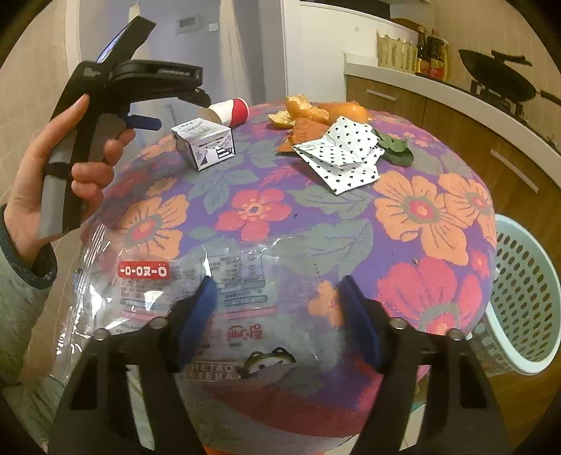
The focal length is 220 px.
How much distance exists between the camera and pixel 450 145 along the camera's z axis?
0.387m

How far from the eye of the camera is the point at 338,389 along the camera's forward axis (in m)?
0.081

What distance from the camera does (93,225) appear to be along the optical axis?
0.640ft

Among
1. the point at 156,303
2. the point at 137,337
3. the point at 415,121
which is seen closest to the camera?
the point at 137,337

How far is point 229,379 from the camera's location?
0.088 meters

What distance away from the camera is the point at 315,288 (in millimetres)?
124

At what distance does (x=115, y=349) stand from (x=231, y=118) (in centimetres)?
36.1

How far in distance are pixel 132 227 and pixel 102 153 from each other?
0.083 meters

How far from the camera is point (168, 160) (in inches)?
11.52

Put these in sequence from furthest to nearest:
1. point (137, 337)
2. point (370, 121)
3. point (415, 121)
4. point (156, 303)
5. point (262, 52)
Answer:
point (262, 52) > point (415, 121) > point (370, 121) > point (156, 303) > point (137, 337)

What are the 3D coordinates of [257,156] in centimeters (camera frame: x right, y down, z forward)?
(-2.8, -8.9, 25.7)

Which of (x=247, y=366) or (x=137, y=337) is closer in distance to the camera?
(x=137, y=337)

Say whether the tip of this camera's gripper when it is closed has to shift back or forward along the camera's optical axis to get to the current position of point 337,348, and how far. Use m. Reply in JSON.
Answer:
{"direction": "back", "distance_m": 0.032}

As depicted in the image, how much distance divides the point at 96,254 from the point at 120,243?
0.103 feet

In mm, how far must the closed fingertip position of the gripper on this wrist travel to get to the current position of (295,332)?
31

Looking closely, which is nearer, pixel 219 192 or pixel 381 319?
pixel 381 319

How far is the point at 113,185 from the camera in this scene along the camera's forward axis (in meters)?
0.267

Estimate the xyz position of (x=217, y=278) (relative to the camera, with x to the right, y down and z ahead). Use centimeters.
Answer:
(-4.0, 3.3, 13.3)

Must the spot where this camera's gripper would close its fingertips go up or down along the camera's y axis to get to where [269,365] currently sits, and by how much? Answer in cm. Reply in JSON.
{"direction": "down", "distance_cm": 3.4}

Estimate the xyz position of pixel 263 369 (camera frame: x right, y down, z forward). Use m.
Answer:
(-0.008, 0.072, 0.092)

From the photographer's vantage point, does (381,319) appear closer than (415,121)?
Yes

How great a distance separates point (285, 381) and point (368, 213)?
0.138 m

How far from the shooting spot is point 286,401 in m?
0.079

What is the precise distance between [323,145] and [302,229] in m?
0.111

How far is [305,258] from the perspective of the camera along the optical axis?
141mm

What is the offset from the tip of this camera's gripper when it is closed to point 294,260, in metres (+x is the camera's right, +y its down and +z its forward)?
(0.008, -0.015, 0.012)

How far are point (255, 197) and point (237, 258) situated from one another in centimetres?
7.1
